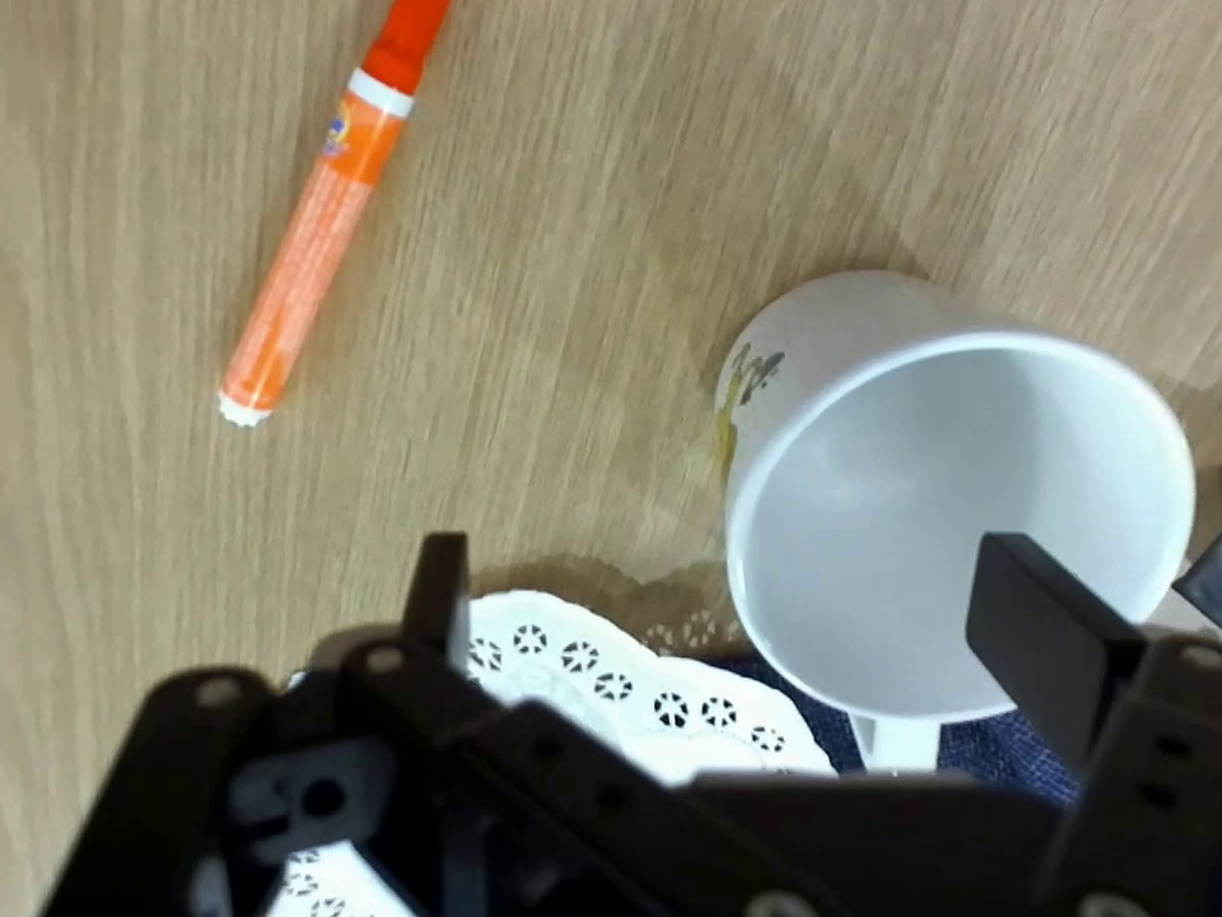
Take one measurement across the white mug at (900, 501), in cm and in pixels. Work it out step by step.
Real size ≈ 8.6 cm
Endpoints: (738, 617), (1105, 355)
Size in the image = √((1105 − 738)² + (617 − 355)²) = 451 px
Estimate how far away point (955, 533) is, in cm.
25.5
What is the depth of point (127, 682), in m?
0.318
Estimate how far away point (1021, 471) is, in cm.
24.0
